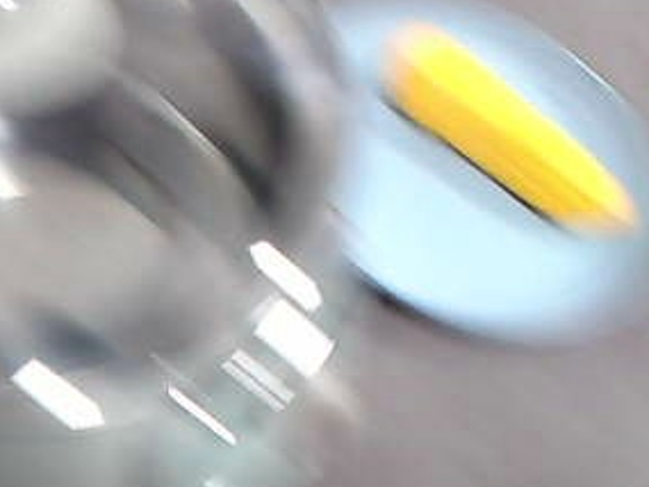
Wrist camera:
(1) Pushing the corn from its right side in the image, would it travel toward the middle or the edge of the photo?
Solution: the middle
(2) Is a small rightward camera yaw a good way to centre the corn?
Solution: yes
